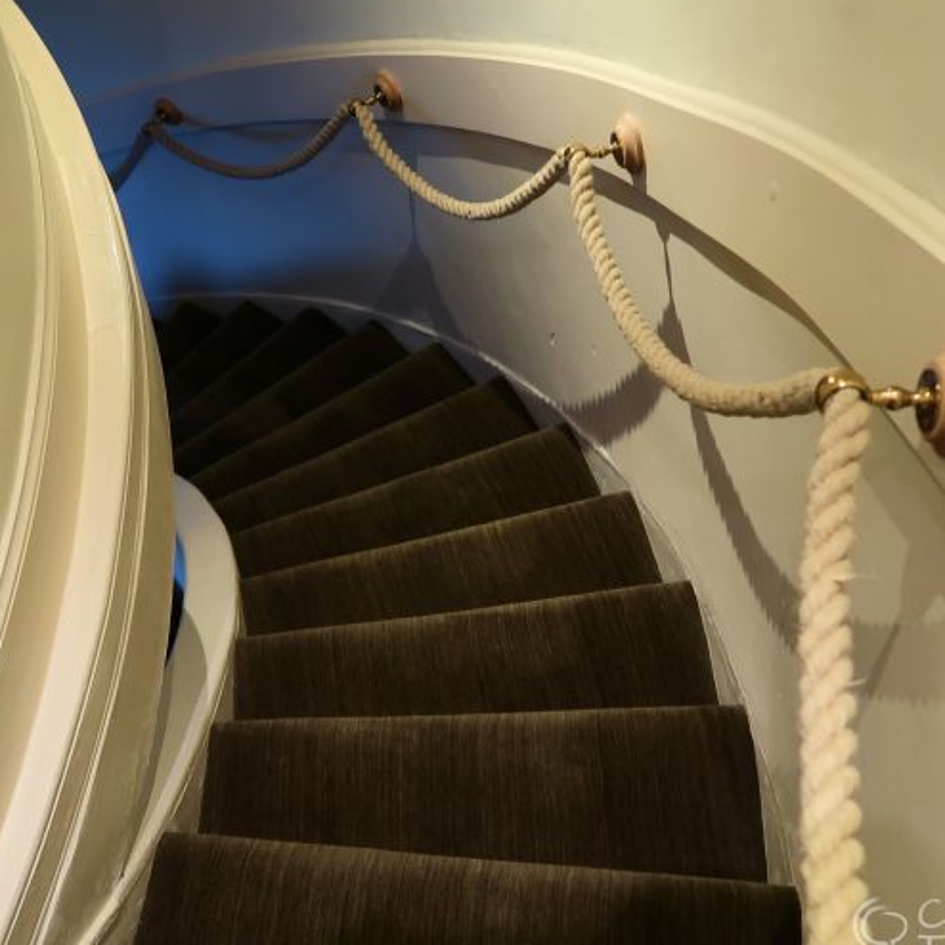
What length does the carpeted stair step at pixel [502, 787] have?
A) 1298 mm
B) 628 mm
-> B
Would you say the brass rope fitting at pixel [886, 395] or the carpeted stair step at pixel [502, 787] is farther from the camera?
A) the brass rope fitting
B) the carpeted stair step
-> B
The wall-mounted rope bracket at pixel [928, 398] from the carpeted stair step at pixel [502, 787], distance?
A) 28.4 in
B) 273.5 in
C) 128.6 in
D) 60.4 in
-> A
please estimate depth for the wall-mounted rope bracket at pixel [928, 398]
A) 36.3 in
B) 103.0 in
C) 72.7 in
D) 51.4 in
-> A
